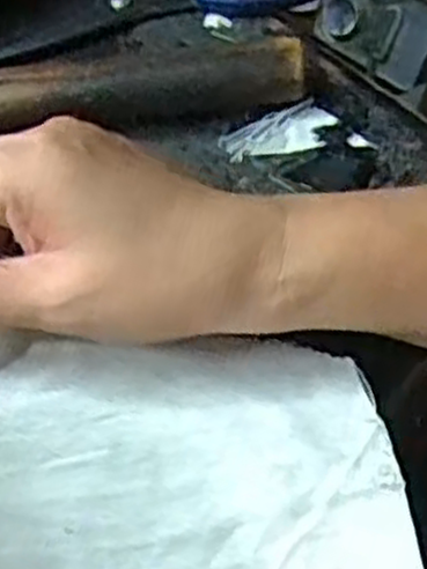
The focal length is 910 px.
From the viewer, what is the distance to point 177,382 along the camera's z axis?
29.8 cm

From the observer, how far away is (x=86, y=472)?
28.1cm

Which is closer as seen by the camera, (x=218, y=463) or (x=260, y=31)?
(x=218, y=463)

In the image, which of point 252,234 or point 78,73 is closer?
point 252,234

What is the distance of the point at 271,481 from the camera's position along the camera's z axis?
11.07 inches

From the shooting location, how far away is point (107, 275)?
267 mm

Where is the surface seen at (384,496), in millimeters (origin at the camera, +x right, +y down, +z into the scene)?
(52, 64, 278)

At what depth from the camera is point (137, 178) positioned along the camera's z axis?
10.92 inches

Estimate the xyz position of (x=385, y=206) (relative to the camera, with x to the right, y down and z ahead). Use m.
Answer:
(0.057, -0.026, 0.297)

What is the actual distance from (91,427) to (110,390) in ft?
0.05

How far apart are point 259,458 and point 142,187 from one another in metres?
0.09

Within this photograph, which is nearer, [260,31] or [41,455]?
[41,455]

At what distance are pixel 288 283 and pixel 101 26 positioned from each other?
0.649ft

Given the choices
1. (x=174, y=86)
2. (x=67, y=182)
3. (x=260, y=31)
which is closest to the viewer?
(x=67, y=182)

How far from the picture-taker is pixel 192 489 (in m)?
0.28

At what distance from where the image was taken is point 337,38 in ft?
3.46

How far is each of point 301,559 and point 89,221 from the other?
0.12 m

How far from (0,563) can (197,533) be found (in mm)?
57

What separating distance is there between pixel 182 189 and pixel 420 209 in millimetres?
79

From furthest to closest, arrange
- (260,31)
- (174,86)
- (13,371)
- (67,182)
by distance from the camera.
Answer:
(260,31) > (174,86) > (13,371) > (67,182)

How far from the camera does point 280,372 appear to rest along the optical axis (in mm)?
307

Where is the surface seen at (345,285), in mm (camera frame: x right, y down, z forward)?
(41, 0, 282)

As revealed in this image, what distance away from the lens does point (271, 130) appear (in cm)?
38.3
